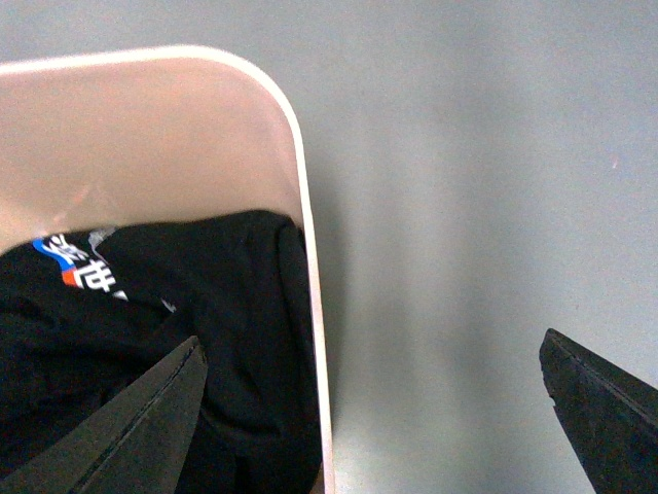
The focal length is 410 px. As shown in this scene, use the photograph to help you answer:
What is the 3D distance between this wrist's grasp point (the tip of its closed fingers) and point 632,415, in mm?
55

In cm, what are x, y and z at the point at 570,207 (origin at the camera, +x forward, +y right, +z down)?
(40.9, 24.2, -4.5)

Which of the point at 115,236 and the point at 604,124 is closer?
the point at 115,236

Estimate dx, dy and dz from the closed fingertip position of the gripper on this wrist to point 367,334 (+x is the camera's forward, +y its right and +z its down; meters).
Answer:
(0.276, 0.027, 0.054)

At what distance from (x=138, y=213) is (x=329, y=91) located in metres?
0.246

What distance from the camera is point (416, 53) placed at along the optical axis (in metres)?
0.463

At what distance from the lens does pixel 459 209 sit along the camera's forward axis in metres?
0.409

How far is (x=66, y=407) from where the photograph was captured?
1.014 ft

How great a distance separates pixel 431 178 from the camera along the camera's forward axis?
1.376ft

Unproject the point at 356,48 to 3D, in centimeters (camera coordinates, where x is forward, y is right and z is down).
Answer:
(46.6, 3.1, -23.2)

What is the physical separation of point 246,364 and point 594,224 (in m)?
0.359

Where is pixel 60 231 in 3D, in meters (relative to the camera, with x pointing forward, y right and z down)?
(0.351, -0.233, -0.018)

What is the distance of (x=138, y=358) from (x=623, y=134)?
52.1 centimetres

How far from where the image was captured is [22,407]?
1.024 feet

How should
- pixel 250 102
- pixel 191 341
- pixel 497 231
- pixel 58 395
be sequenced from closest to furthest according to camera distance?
pixel 191 341, pixel 250 102, pixel 58 395, pixel 497 231

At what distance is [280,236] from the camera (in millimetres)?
315

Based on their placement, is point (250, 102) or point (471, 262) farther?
point (471, 262)

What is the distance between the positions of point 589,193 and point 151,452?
460 millimetres

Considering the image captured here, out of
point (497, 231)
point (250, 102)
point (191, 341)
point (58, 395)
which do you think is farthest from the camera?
point (497, 231)

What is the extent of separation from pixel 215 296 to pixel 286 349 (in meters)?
0.066

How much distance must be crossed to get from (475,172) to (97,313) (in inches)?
14.79

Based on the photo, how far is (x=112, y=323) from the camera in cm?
33.0

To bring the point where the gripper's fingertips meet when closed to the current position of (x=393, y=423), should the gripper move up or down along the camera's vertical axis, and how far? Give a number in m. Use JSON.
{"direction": "down", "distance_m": 0.127}

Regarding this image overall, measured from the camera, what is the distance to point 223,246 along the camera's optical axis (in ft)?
1.043

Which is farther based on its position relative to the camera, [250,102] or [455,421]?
[455,421]

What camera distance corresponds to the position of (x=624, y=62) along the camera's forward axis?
45.4cm

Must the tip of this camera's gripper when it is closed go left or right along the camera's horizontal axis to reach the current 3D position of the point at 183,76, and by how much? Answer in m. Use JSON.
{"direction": "left", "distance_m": 0.072}
